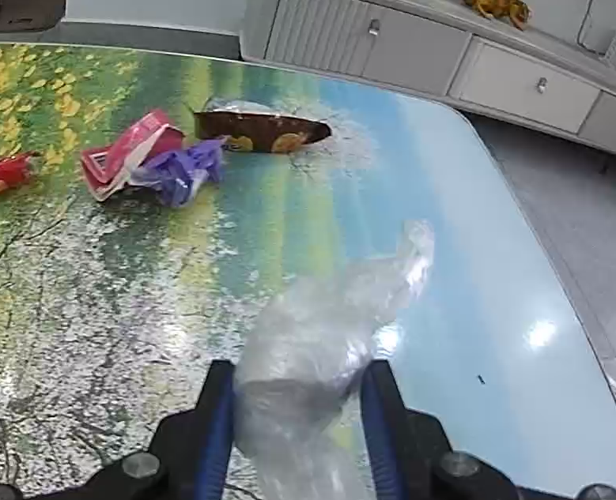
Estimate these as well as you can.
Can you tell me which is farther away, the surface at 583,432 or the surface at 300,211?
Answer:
surface at 300,211
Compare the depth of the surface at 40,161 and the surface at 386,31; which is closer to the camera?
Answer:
surface at 40,161
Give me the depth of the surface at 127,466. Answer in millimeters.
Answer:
72
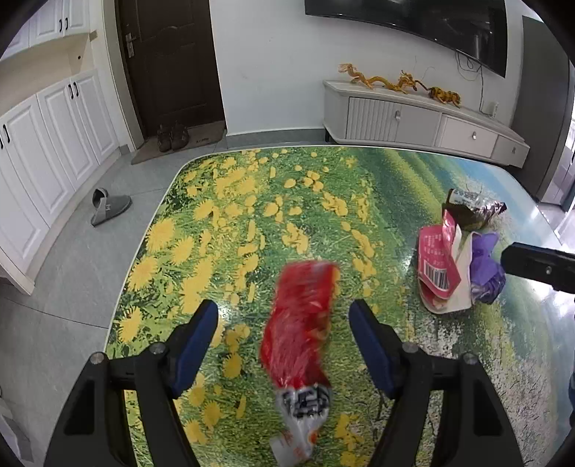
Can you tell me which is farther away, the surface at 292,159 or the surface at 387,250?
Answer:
surface at 292,159
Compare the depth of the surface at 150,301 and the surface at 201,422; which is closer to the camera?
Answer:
surface at 201,422
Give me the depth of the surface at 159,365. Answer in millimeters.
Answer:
60
